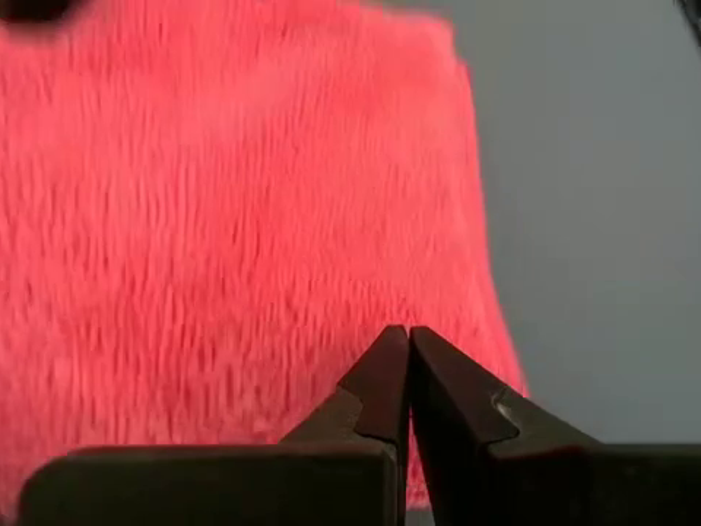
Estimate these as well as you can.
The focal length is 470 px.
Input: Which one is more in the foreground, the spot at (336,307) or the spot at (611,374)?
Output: The spot at (336,307)
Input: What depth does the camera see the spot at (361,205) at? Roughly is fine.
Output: 5 inches
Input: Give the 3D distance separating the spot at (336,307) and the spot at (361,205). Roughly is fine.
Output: 1 inch
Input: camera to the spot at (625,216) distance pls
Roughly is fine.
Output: 7 inches
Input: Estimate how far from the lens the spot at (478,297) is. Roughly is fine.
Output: 5 inches
